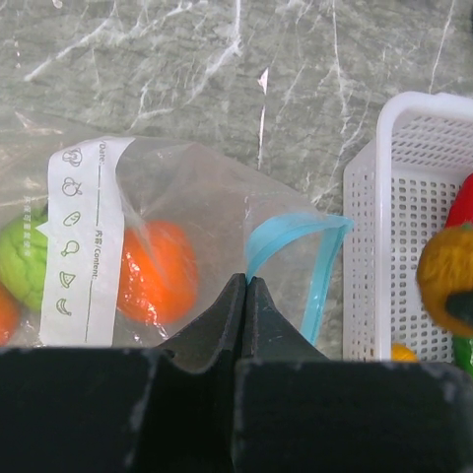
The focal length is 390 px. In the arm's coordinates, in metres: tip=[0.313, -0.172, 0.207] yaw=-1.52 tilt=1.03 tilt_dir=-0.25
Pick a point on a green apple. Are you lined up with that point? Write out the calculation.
Green apple: at (21, 248)
Going straight down, the gripper lands at: (174, 276)
Error right in the picture ≈ -0.093 m
Error up in the picture ≈ 0.016 m
Picture right, in the arm's axes = (cos(yaw), sin(yaw)) = (cos(-1.52), sin(-1.52)) = (0.051, -0.999)
Picture up, in the arm's axes = (-sin(yaw), cos(yaw)) = (0.999, 0.051)
Move = error right · picture right + error up · picture up = -0.093 · (0.051, -0.999) + 0.016 · (0.999, 0.051) = (0.011, 0.094) m
Goal = tip + move = (0.313, -0.172) + (0.011, 0.094) = (0.324, -0.078) m
Distance to move = √(0.011² + 0.094²) = 0.095 m
Lined up (within 0.02 m)? 0.095 ≥ 0.02, so no
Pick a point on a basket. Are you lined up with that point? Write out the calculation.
Basket: at (403, 179)
Going straight down, the gripper lands at: (174, 276)
Error right in the picture ≈ 0.259 m
Error up in the picture ≈ 0.105 m
Picture right, in the arm's axes = (cos(yaw), sin(yaw)) = (cos(-1.52), sin(-1.52)) = (0.051, -0.999)
Picture up, in the arm's axes = (-sin(yaw), cos(yaw)) = (0.999, 0.051)
Move = error right · picture right + error up · picture up = 0.259 · (0.051, -0.999) + 0.105 · (0.999, 0.051) = (0.118, -0.253) m
Goal = tip + move = (0.313, -0.172) + (0.118, -0.253) = (0.431, -0.425) m
Distance to move = √(0.118² + (-0.253)²) = 0.279 m
Lined up (within 0.02 m)? 0.279 ≥ 0.02, so no
